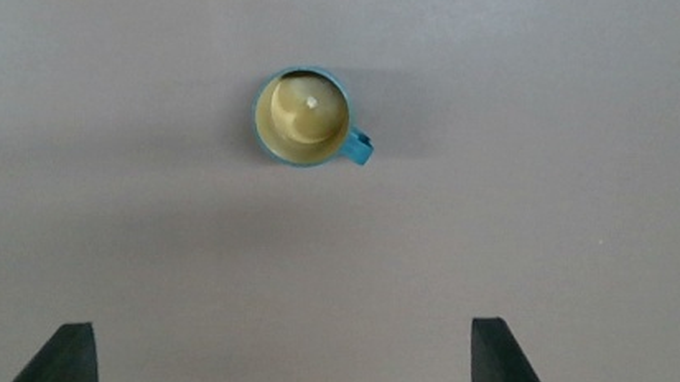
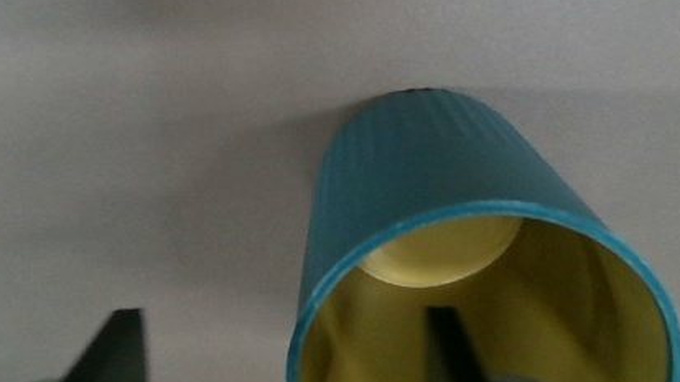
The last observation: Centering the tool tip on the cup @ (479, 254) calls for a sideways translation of 6.4 cm to the right.
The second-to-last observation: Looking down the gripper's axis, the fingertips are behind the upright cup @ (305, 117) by 43.6 cm.
